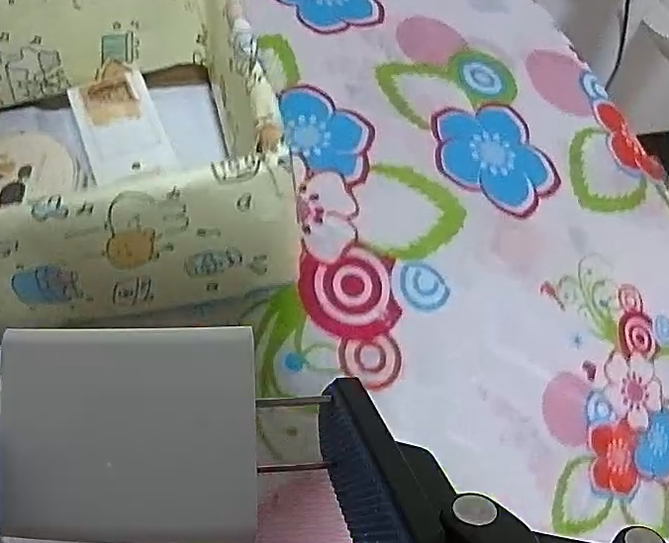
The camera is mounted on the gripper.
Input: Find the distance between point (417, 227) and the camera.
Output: 32.1 cm
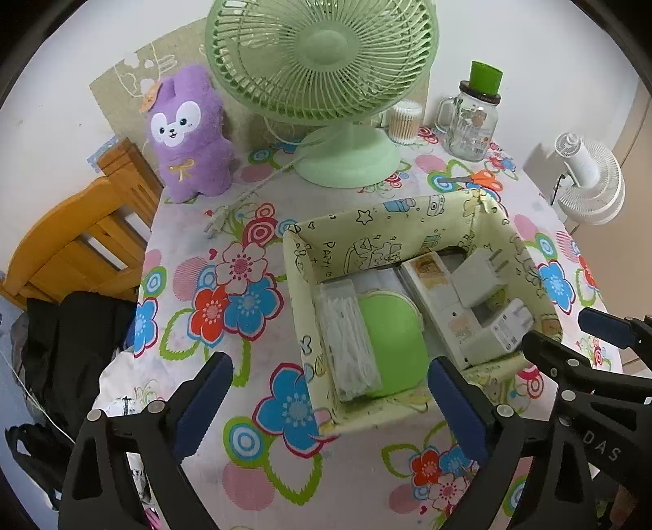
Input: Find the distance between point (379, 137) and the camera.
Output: 36.1 cm
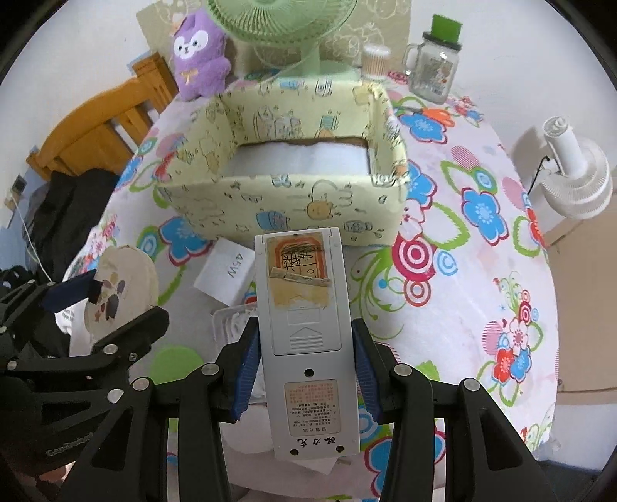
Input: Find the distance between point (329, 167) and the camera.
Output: 26.3 cm
